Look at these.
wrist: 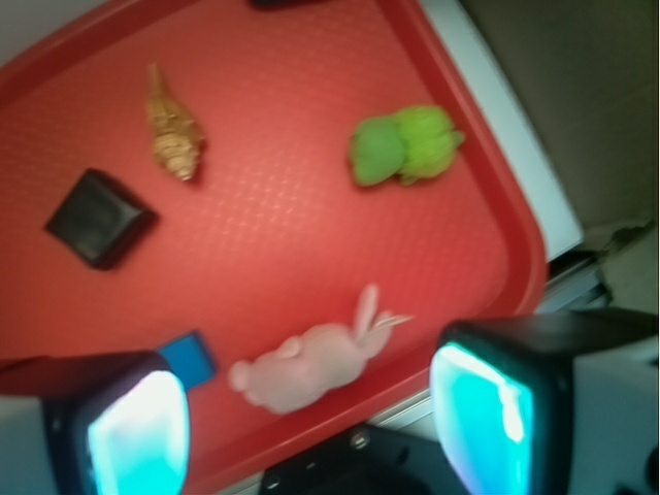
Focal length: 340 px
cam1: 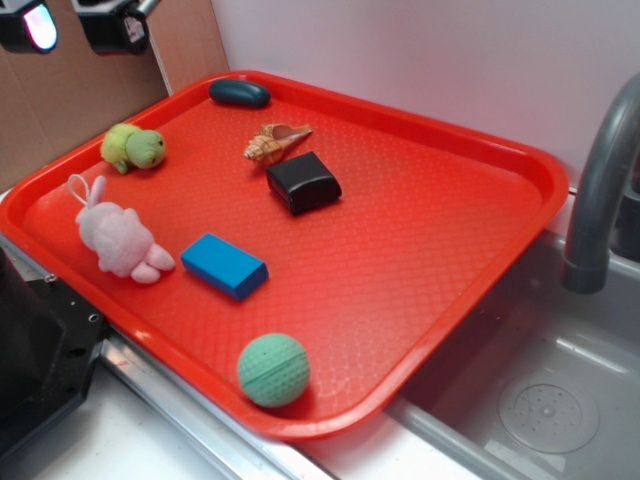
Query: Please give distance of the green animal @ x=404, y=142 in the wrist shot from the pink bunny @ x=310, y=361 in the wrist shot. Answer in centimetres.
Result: 13.1
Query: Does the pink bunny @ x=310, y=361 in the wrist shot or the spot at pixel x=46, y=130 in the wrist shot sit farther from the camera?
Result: spot at pixel x=46, y=130 in the wrist shot
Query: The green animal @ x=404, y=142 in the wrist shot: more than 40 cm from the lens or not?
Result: nope
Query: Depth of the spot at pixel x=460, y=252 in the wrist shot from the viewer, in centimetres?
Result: 22.2
